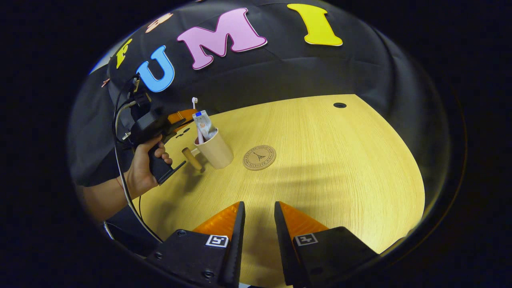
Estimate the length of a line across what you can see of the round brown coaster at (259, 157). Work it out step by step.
Actual size ≈ 8.7 cm
Opposite edges: (243, 161), (275, 153)
Size in pixels = √((275 - 243)² + (161 - 153)²) = 33 px
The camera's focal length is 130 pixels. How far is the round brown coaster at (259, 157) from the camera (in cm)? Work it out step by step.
Distance = focal length × actual size / size in pixels = 130 × 8.7 / 33 = 34.3 cm
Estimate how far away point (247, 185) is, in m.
0.265
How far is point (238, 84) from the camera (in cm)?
55.1
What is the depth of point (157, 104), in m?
0.695
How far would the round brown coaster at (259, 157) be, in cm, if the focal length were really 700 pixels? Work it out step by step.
Distance = focal length × actual size / size in pixels = 700 × 8.7 / 33 = 184.5 cm
